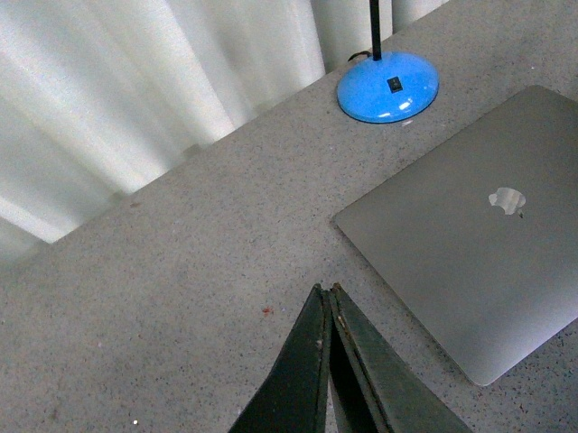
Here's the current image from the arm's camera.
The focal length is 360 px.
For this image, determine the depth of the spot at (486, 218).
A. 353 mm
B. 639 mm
A.
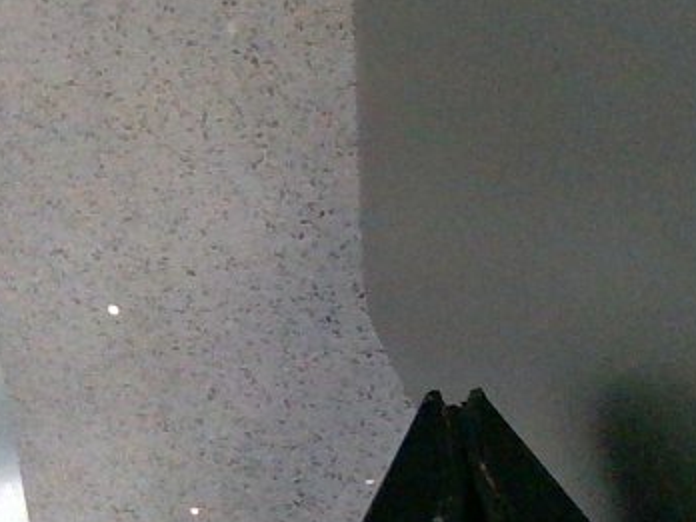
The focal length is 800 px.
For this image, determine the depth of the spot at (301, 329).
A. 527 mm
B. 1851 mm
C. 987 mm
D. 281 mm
D.
